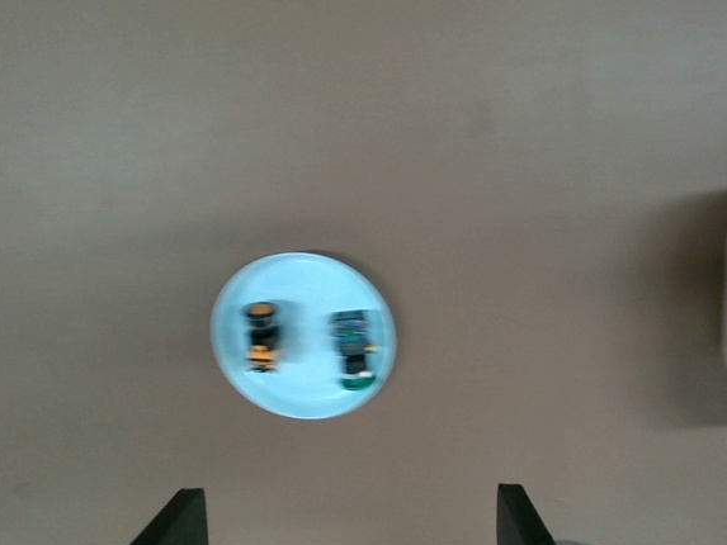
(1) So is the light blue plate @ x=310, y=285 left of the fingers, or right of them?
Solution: Left.
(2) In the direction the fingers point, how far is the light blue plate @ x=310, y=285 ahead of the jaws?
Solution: 34.7 cm.
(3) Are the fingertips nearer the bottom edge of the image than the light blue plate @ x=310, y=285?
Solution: Yes.
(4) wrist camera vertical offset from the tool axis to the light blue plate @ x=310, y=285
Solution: 5.7 cm up.
